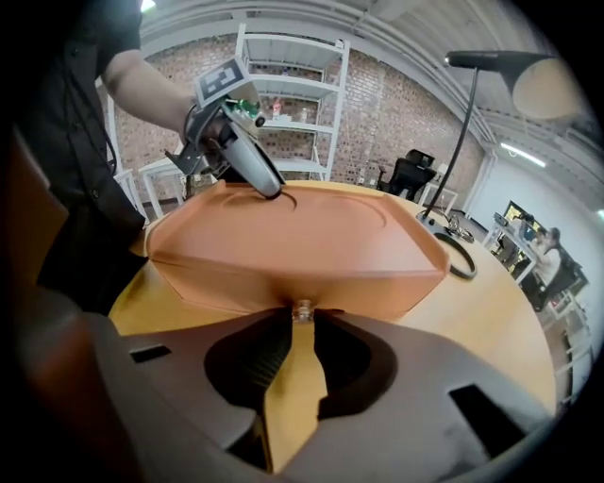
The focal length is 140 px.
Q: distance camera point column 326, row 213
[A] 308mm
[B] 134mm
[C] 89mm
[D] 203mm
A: B
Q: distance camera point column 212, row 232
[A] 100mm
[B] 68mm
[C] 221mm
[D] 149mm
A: A
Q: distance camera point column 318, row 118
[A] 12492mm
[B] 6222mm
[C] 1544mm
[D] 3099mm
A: C
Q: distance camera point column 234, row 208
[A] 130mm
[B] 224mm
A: A
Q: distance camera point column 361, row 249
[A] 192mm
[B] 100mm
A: B
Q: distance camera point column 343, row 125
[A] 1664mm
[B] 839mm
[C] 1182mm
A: A
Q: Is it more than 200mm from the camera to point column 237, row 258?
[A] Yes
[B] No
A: B
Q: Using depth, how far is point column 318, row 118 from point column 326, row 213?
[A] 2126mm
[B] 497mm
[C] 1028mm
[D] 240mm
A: A
